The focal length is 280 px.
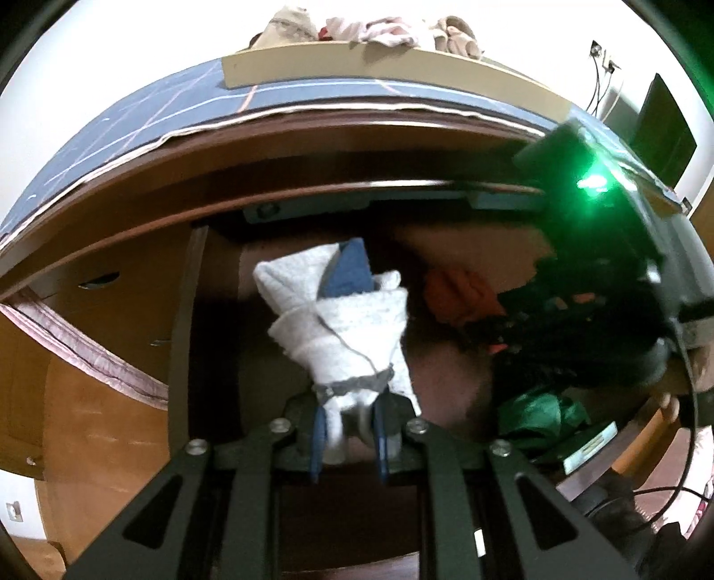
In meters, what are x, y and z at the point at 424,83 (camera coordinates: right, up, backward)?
(0.061, 0.181, -0.166)

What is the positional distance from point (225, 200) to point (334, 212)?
13.2 cm

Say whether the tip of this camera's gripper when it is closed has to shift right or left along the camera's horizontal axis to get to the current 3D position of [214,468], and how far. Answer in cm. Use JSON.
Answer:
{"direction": "left", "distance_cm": 3.7}

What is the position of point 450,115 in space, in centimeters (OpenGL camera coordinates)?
(6.2, 11.8, -13.5)

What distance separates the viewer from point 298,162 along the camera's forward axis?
0.481 feet

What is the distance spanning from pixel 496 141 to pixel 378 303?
147 millimetres

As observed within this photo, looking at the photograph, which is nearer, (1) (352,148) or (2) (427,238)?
(1) (352,148)

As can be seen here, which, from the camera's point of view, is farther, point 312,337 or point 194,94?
point 194,94

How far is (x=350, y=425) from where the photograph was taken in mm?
92

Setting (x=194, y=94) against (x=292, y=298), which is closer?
(x=292, y=298)

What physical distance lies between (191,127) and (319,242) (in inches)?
6.41

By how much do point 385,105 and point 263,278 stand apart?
11.9 cm

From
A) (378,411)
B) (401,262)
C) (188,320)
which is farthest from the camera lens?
(401,262)

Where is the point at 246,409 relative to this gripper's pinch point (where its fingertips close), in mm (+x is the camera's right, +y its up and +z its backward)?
(-73, -39, -45)

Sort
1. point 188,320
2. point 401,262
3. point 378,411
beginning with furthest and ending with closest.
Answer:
1. point 401,262
2. point 188,320
3. point 378,411

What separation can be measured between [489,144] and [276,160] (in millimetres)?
138

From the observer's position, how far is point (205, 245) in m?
0.166

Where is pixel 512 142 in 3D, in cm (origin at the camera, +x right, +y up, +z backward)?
(11.0, 11.1, -14.0)

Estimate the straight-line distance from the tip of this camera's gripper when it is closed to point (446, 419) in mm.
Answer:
107

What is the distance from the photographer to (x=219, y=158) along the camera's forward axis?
127 millimetres

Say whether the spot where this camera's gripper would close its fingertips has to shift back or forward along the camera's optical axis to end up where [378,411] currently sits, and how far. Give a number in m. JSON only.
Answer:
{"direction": "back", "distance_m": 0.047}

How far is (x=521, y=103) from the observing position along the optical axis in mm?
166

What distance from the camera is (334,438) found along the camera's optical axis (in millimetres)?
88

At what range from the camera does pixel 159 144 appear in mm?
110

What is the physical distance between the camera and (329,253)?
101 millimetres

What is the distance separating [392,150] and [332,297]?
0.113 m

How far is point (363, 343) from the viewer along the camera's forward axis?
0.089 metres
